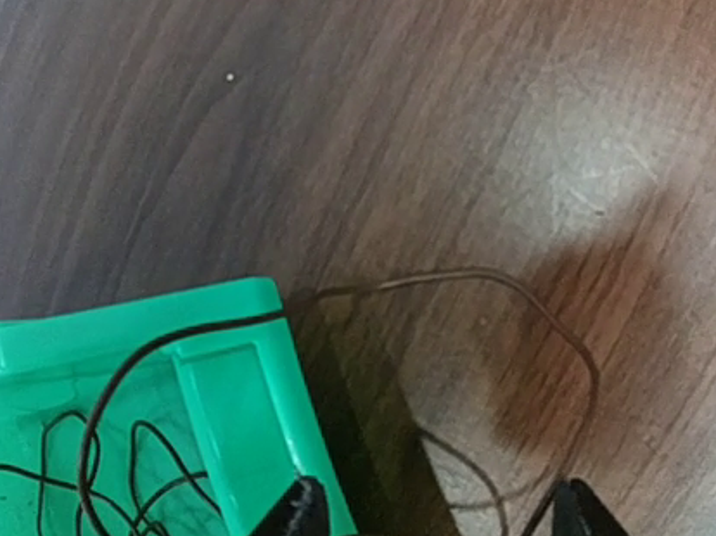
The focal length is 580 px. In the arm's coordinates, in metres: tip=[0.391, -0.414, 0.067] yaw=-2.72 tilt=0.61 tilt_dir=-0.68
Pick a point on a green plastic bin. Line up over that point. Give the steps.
Green plastic bin: at (223, 395)
Where the gripper would land: (500, 432)
Error right in the picture ≈ -0.053 m
Error up in the picture ≈ 0.013 m
Picture right, in the arm's axes = (cos(yaw), sin(yaw)) = (cos(-2.72), sin(-2.72)) = (-0.912, -0.409)
Picture up, in the arm's axes = (-sin(yaw), cos(yaw)) = (0.409, -0.912)
Move = error right * picture right + error up * picture up = -0.053 * (-0.912, -0.409) + 0.013 * (0.409, -0.912) = (0.054, 0.010) m
Target = tip + move = (0.391, -0.414) + (0.054, 0.010) = (0.445, -0.404) m
Length of the move = sqrt(0.054^2 + 0.010^2) = 0.055 m
Lined up before moving (within 0.02 m)? 0.055 >= 0.02, so no
